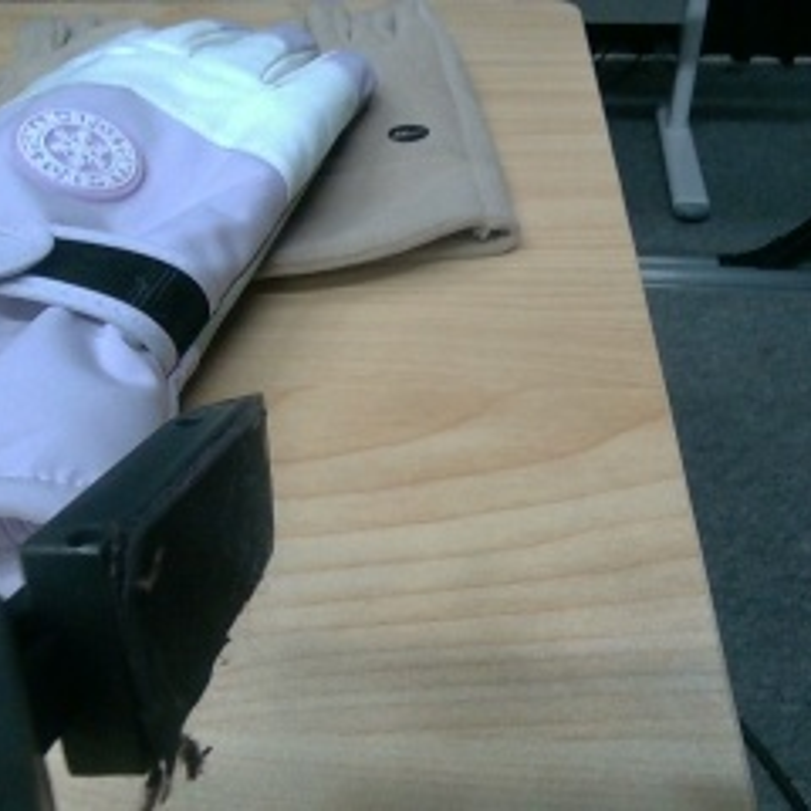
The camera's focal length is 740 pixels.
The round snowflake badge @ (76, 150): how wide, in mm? Just about 33 mm.
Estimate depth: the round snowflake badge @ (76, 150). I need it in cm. About 18.8 cm.
